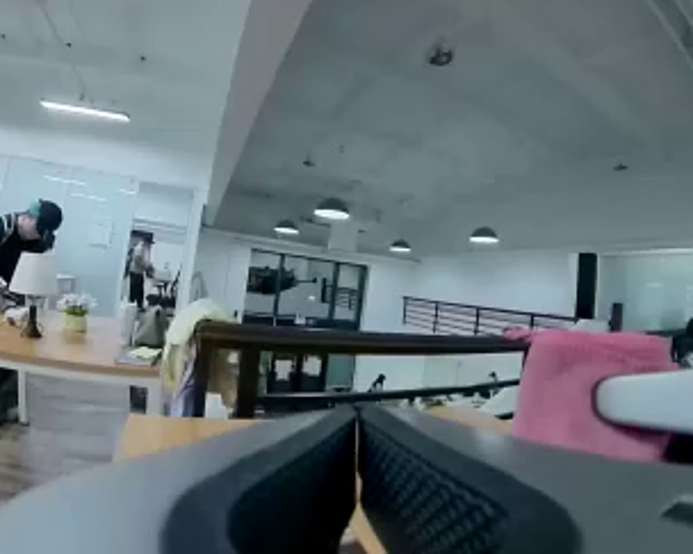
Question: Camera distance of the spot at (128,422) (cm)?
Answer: Around 79.0cm.

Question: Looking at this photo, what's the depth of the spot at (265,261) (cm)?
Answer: Around 680.1cm.

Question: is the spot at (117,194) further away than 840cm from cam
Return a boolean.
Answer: False

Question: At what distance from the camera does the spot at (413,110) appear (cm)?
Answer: Around 388.6cm.

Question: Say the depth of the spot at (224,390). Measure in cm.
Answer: Around 116.4cm.

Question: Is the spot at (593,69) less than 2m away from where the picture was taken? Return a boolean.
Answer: False

